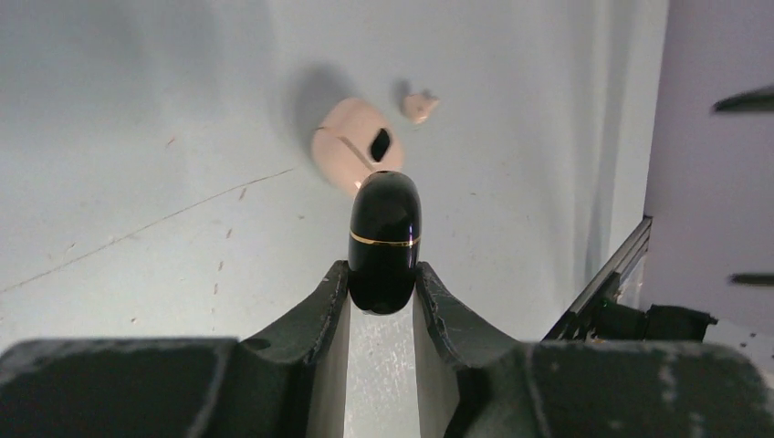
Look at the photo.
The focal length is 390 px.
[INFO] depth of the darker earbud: 11.5 cm.
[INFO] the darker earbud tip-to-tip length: 4.6 cm.
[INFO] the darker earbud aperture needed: 2.1 cm.
